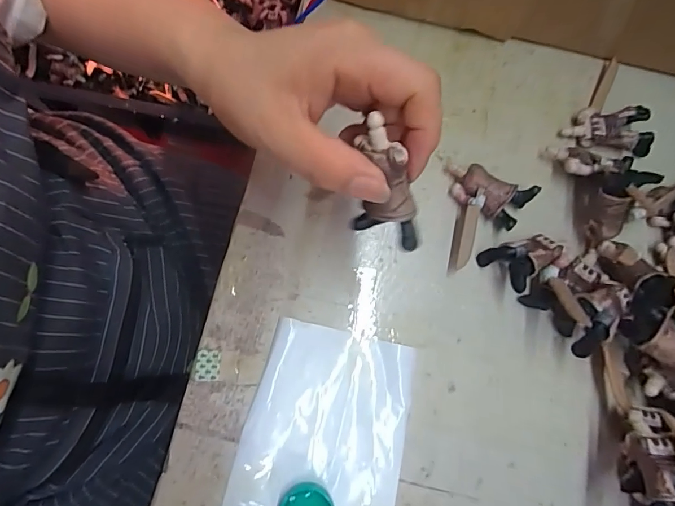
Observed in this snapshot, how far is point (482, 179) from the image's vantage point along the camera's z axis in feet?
0.96

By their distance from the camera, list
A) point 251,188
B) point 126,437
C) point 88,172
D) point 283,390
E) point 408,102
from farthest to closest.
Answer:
point 126,437
point 88,172
point 251,188
point 283,390
point 408,102

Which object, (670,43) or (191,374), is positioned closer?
(191,374)

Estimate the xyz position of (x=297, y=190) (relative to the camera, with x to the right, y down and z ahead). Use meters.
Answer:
(-0.030, -0.046, 0.299)

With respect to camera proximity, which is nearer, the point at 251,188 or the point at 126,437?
the point at 251,188

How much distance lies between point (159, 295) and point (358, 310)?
21.5 centimetres

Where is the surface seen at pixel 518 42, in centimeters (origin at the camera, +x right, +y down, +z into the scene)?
(14.4, -16.9, 33.4)

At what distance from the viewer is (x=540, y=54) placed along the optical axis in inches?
13.20

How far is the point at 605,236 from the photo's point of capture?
0.935 ft

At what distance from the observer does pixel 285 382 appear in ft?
0.87

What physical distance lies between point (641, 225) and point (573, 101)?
10.5cm

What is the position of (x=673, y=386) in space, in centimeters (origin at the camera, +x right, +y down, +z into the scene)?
(19.9, 7.9, 26.4)

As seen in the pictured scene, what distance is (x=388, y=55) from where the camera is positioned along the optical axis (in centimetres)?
16.4

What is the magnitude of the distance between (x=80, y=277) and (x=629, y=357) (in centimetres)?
38.2

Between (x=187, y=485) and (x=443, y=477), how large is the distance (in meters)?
0.15

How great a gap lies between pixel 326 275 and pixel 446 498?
15.4 centimetres

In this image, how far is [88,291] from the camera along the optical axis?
1.019 ft

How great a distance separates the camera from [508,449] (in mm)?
270

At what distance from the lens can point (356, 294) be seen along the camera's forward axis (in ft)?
0.94

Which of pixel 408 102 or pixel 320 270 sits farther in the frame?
pixel 320 270

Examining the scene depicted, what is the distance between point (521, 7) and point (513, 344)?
239 mm

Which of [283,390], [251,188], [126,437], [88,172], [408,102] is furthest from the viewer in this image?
[126,437]

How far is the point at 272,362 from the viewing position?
10.47 inches
